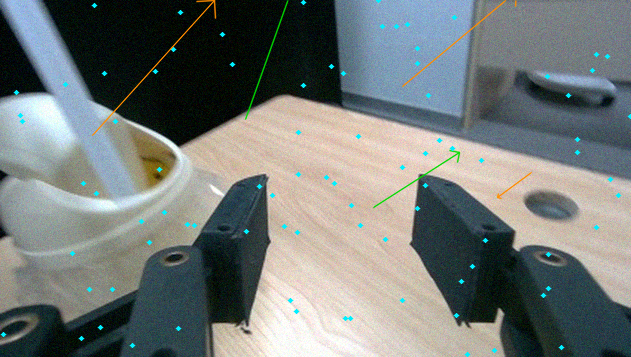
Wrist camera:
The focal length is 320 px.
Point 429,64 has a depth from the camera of 1.52 m.
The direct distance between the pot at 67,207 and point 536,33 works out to 1.49 m.
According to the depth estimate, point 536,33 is 1.18 m from the camera.
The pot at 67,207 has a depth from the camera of 0.20 m.
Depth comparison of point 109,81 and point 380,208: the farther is point 109,81.
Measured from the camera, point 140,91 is 1.32 m away.
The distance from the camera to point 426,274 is 0.31 m.
